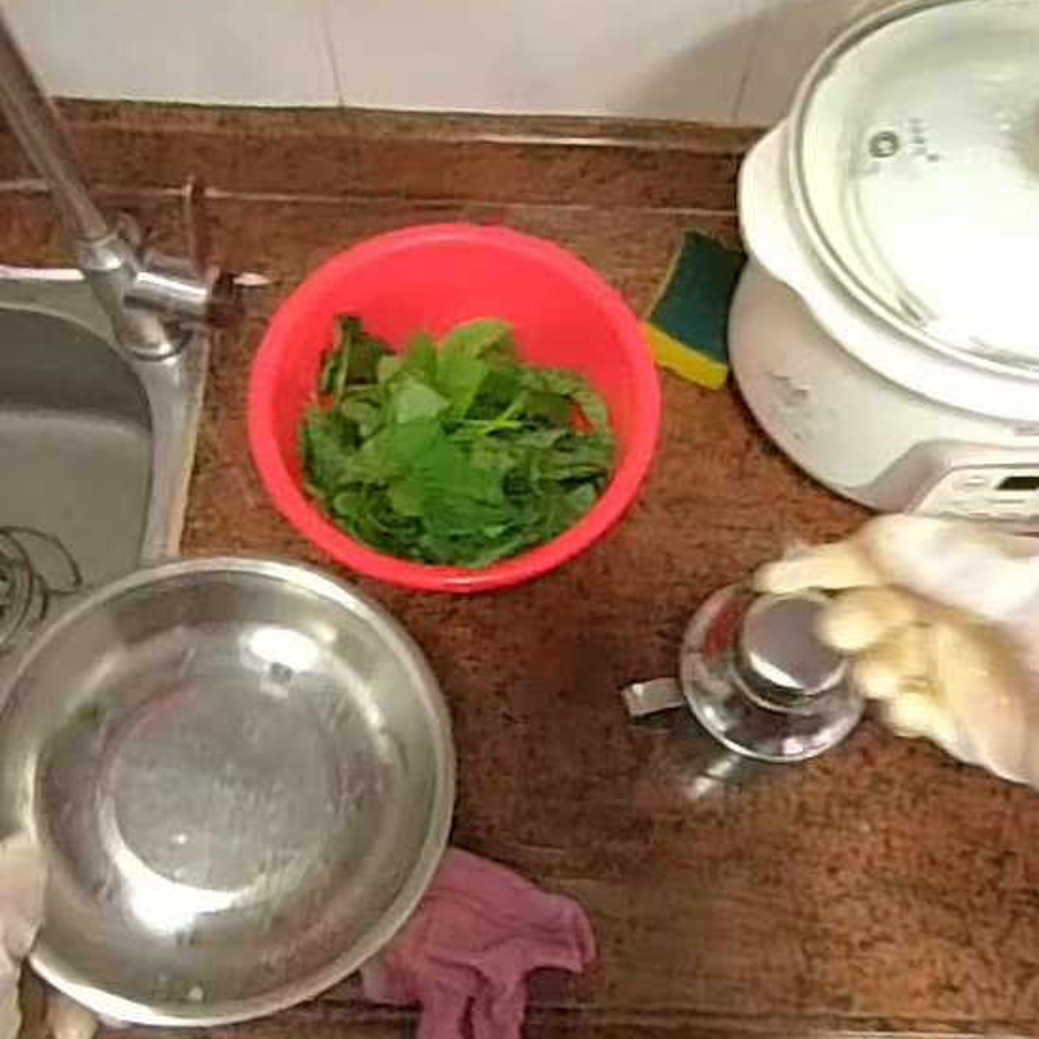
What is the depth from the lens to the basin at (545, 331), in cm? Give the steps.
Edges: (245, 408), (661, 408)
Physical span across the line of sight ≈ 23.8 cm
Apparent span = 661 - 245 = 416 px
Focal length ≈ 1070 px
Depth = focal length × physical span / apparent span = 1070 × 23.8 / 416 = 61.2 cm
